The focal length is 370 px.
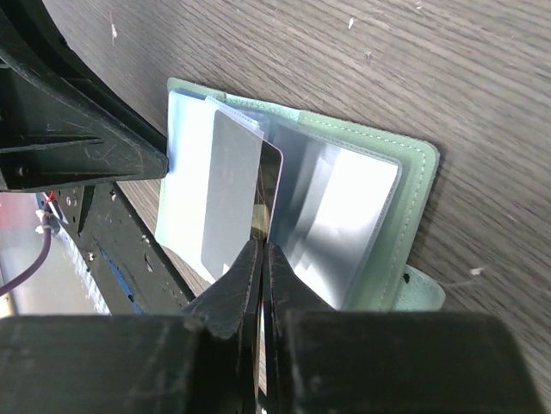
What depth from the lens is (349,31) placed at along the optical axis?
0.14 metres

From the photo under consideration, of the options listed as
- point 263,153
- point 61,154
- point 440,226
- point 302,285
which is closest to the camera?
point 302,285

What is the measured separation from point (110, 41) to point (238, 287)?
0.24 metres

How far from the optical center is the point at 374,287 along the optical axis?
0.14 meters

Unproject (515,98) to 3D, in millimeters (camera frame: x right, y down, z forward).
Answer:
(66, -30, 103)

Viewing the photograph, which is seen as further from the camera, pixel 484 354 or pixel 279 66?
pixel 279 66

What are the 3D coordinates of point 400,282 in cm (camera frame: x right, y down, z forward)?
(4.5, 2.7, 13.3)

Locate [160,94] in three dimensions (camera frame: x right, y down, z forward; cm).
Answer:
(-7.1, -6.9, 22.8)

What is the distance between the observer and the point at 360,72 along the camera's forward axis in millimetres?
134

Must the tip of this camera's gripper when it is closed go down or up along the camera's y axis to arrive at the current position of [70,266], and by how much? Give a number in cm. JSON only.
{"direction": "down", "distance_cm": 4.5}

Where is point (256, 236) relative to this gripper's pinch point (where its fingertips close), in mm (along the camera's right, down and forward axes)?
(-2, -5, 6)

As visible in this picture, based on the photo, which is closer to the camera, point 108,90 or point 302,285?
point 302,285

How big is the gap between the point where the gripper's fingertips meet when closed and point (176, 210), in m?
0.08

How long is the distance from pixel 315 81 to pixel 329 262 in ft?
0.23

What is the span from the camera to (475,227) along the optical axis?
4.51 inches

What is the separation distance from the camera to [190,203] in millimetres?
199

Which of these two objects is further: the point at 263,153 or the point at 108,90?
the point at 108,90

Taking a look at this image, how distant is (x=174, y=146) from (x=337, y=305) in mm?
123

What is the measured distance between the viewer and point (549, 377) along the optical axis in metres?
0.11

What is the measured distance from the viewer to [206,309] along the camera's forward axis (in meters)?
0.08

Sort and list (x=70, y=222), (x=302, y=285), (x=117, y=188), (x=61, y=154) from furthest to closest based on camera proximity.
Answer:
(x=70, y=222)
(x=117, y=188)
(x=61, y=154)
(x=302, y=285)

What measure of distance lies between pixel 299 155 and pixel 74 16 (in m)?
0.27

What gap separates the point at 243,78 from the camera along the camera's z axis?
0.18 metres

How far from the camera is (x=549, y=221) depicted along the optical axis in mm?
102

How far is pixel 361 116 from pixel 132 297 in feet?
0.77

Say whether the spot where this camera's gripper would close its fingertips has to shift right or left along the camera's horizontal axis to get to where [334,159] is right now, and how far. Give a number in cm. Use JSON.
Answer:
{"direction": "right", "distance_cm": 2.7}

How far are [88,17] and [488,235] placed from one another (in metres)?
0.32
